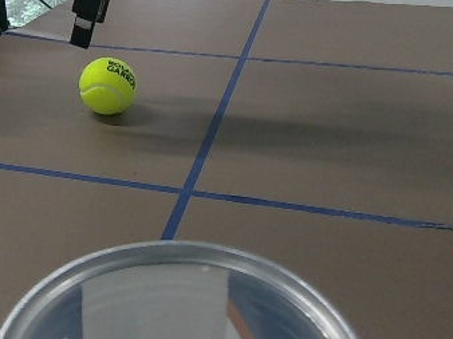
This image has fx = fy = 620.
<question>If the camera pans right, does the ball leave the frame later or earlier than whatever is at the centre right now?</question>
<answer>earlier</answer>
<question>Suppose you stand behind the camera facing the same way. Which shoulder, left or right, is the ball closer to?</question>
<answer>left</answer>
